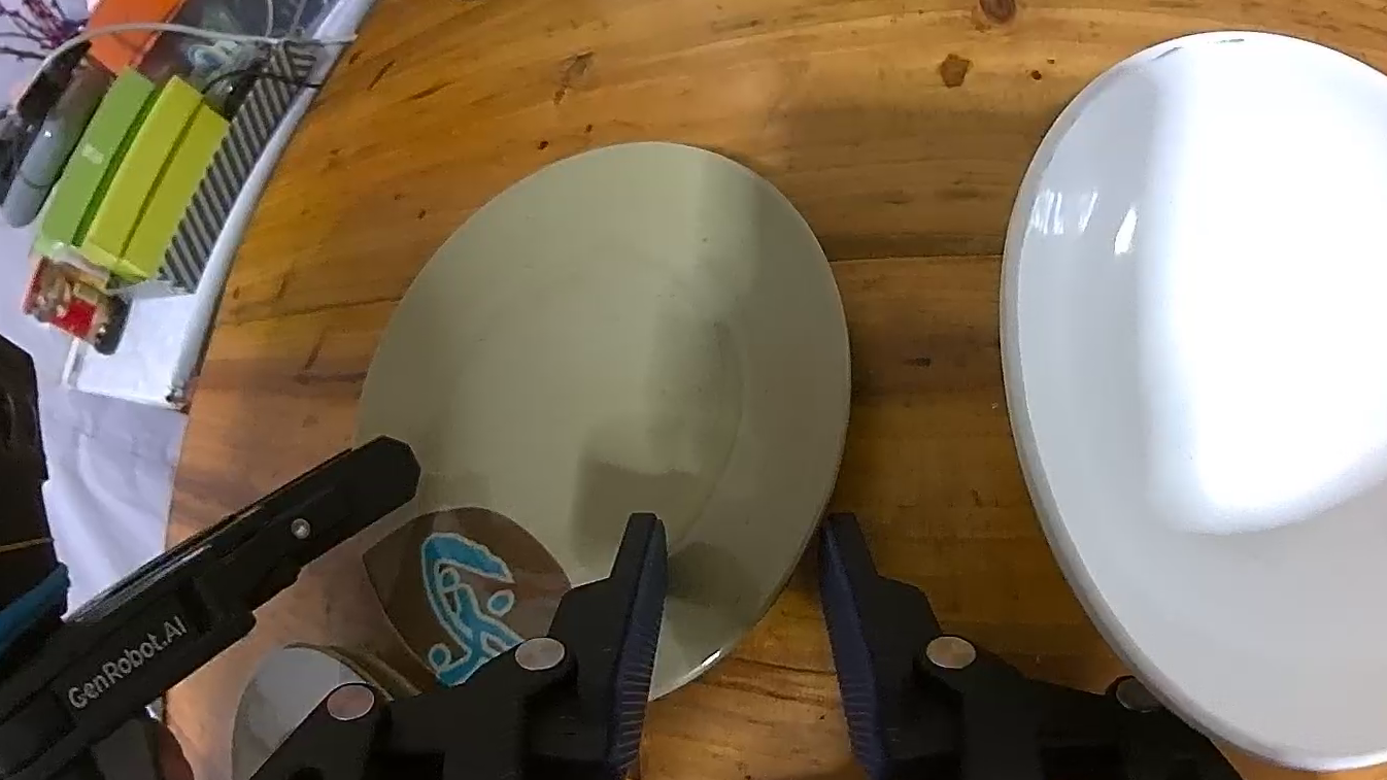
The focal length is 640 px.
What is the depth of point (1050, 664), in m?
0.105
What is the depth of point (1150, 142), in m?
0.074
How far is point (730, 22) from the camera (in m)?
0.203
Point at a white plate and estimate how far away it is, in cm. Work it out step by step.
Location: (624, 335)
Edges: (537, 539), (749, 171)
Span in pixels = √((749 − 537)² + (539 − 171)²) = 425 px
Real span ≈ 10.4 cm
Distance = focal length × real span ÷ span in pixels = 640 × 10.4 ÷ 425 = 15.7 cm
